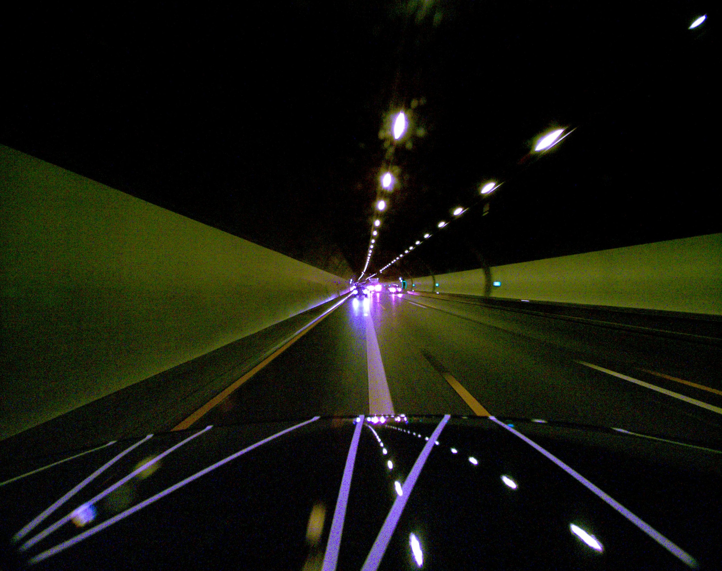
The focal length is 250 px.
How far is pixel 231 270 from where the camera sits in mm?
7390

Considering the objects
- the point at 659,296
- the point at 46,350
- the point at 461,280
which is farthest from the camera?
the point at 461,280

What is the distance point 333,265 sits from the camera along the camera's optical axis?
1105 inches

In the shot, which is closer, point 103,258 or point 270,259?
point 103,258

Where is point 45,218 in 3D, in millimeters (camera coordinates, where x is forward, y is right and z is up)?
(3047, -3804, 839)

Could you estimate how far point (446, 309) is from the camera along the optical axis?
17.0 m

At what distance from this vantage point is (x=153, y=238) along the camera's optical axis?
4.61 m

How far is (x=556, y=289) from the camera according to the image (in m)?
17.0

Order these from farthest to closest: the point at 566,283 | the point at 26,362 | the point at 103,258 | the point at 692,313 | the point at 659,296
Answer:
the point at 566,283 → the point at 659,296 → the point at 692,313 → the point at 103,258 → the point at 26,362

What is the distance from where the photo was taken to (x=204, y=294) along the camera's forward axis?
20.2ft

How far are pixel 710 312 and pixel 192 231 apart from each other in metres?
17.1

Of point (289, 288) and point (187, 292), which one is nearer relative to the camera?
point (187, 292)

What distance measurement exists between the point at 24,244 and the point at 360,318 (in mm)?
11190

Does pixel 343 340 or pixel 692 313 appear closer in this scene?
pixel 343 340

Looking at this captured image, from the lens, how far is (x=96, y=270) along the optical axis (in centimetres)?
369

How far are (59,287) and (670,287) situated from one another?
18.4 m

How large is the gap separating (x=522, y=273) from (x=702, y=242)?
1105cm

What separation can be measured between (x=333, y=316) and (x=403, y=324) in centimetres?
448

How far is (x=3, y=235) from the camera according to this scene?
272 cm

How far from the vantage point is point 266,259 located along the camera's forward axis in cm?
978

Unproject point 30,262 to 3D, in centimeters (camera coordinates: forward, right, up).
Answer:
(295, -386, 30)

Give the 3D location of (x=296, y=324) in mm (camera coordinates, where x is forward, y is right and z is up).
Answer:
(10841, -2829, -1542)

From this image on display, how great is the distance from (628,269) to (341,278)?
114ft
